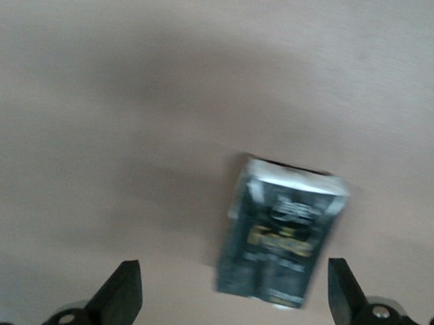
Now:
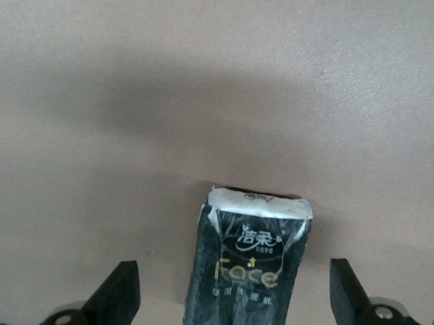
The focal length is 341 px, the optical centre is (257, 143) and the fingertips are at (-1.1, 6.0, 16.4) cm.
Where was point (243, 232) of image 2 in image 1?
[279, 202]
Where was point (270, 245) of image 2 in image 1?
[307, 217]
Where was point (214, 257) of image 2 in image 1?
[249, 224]
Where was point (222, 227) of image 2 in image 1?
[260, 196]
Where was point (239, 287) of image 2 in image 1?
[271, 253]
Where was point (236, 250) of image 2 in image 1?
[272, 219]
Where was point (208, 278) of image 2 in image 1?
[241, 243]
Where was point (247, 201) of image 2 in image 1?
[285, 174]
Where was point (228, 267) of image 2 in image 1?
[263, 234]
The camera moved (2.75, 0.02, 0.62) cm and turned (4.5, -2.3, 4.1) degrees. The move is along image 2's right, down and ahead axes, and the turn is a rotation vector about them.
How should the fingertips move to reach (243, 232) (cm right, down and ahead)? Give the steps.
Same point in image 1: (279, 202)
Lens distortion: small
Without the rotation = (279, 202) rotated by (-4.5, 2.3, -4.1) degrees = (298, 228)
Parallax in x = 298 − 243 = 55 px
Pixels from centre = 298 − 257 = 41 px
Depth = (focal length × move right − pixels from centre × move ahead) ÷ parallax = (341 × 2.75 − 41 × 0.62) ÷ 55 = (937.75 − 25.42) ÷ 55 = 912.33 ÷ 55 = 16.6 cm
Right of the camera = (x − centre x) × depth ÷ focal length = (243 − 257) × 16.6 ÷ 341 = -0.7 cm
Down from the camera = (y − centre y) × depth ÷ focal length = (232 − 143) × 16.6 ÷ 341 = 4.3 cm
Offset = (right, down, depth) − fingertips = (-0.7, 4.3, 16.6) − (-1.1, 6.0, 16.4) = (0.4, -1.7, 0.2) cm
Is that point where the fingertips would close? maybe
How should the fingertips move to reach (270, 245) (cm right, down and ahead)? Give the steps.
Same point in image 1: (307, 217)
Lens distortion: small
Without the rotation = (307, 217) rotated by (-4.5, 2.3, -4.1) degrees = (329, 242)
Parallax in x = 329 − 270 = 59 px
Pixels from centre = 329 − 257 = 72 px
Depth = (focal length × move right − pixels from centre × move ahead) ÷ parallax = (341 × 2.75 − 72 × 0.62) ÷ 59 = (937.75 − 44.64) ÷ 59 = 893.11 ÷ 59 = 15.1 cm
Right of the camera = (x − centre x) × depth ÷ focal length = (270 − 257) × 15.1 ÷ 341 = 0.6 cm
Down from the camera = (y − centre y) × depth ÷ focal length = (245 − 143) × 15.1 ÷ 341 = 4.5 cm
Offset = (right, down, depth) − fingertips = (0.6, 4.5, 15.1) − (-1.1, 6.0, 16.4) = (1.7, -1.5, -1.3) cm
Is that point where the fingertips would close? maybe
